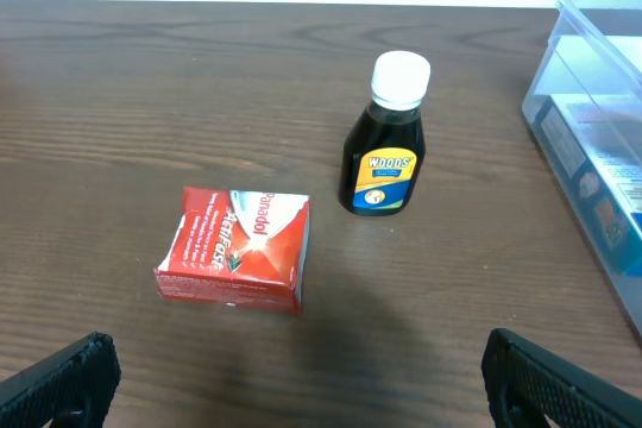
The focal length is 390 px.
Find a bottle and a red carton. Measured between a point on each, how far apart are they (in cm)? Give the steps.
Bottle: pixel (384, 148), depth ≈ 23.4 cm
Red carton: pixel (233, 262), depth ≈ 21.9 cm
Gap in the image plane ≈ 11.2 cm
Depth gap = 23.4 − 21.9 = 1.5 cm
Total distance = √(gap in the image plane² + depth gap²) = √(11.2² + 1.5²) = 11.3 cm
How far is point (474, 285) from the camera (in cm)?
24.5
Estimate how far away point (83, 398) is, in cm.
8.2
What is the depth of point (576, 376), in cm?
6.9
